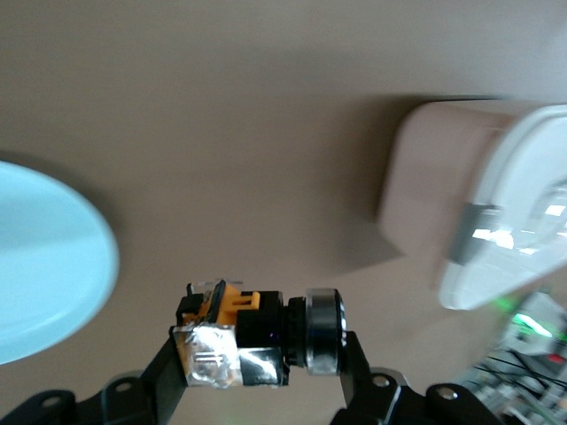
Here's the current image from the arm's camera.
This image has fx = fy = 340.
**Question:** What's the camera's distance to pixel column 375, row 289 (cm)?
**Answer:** 57.2 centimeters

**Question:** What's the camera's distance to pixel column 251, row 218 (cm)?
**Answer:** 37.8 centimeters

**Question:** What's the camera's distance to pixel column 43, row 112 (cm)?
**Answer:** 24.3 centimeters

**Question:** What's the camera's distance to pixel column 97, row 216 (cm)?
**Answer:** 27.9 centimeters

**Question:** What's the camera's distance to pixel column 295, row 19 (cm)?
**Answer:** 30.0 centimeters

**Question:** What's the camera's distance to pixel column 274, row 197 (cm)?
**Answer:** 38.0 centimeters

